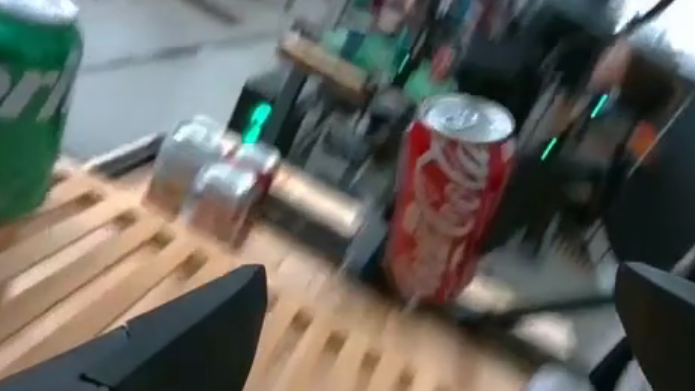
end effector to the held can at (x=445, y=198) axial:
13.7 centimeters
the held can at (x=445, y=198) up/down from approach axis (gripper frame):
2.8 centimeters down
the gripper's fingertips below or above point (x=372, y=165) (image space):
below
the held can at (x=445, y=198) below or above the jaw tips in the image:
above
